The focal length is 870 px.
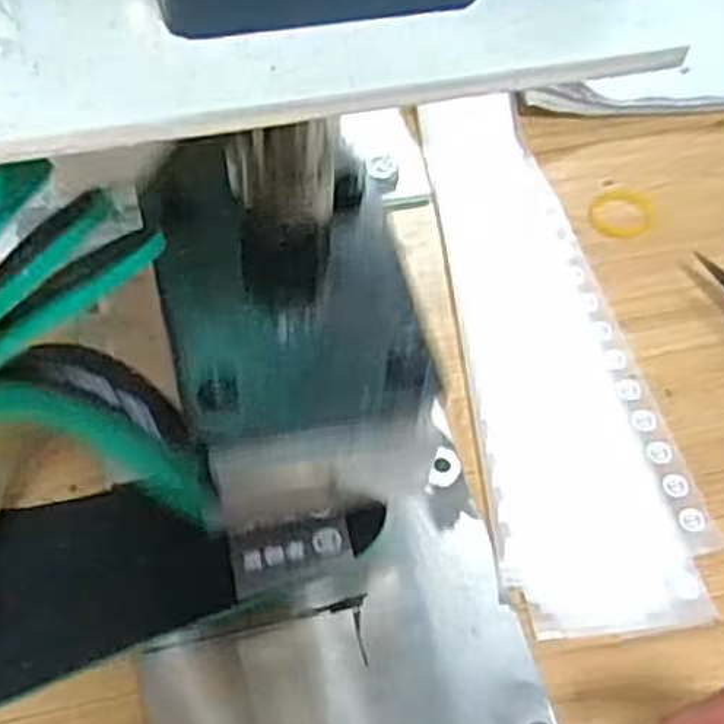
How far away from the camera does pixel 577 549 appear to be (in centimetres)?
34.1

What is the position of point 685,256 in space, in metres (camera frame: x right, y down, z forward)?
(0.153, -0.046, 0.440)

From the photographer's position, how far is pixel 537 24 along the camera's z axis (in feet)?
0.61

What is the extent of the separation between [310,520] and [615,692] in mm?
129

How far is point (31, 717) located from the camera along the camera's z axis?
0.29 metres

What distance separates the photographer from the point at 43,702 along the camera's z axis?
0.953 ft

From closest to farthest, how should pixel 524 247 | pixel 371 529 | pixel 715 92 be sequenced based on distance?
pixel 371 529 → pixel 524 247 → pixel 715 92

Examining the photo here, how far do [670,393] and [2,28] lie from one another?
0.32 m

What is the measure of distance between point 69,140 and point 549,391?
270 millimetres

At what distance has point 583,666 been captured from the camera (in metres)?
0.31

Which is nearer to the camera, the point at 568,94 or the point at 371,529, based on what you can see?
the point at 371,529

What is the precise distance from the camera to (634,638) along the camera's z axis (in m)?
0.32

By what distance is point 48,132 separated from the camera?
0.515 feet

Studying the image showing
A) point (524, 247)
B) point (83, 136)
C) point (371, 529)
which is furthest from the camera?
point (524, 247)

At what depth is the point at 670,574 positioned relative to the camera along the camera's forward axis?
0.34 meters

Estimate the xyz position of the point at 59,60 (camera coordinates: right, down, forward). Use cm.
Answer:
(-5.4, -5.1, 16.5)

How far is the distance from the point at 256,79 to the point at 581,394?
256mm

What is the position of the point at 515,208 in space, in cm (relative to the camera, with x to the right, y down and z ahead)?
(7.4, -7.0, 45.0)

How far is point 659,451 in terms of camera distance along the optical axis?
373 mm

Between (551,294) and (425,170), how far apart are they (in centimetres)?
9.0

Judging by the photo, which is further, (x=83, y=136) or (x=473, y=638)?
(x=473, y=638)

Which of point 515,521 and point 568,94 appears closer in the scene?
point 515,521

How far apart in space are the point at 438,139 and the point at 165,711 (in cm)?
31.0
